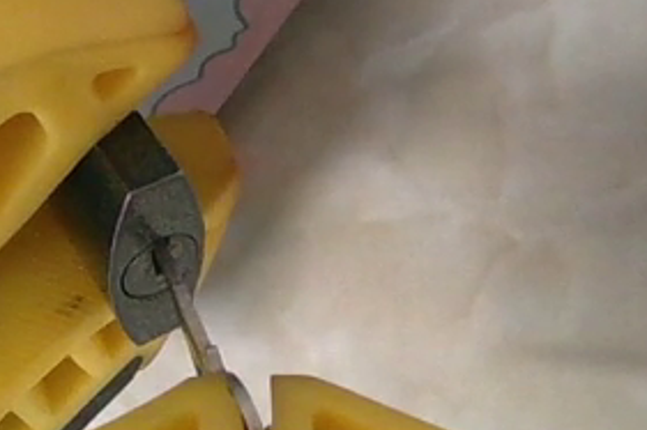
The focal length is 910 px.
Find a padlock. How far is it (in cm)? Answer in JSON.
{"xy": [141, 224], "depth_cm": 11.5}
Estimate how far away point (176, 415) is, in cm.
8.1
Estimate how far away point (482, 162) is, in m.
0.13
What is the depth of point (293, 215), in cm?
16.5
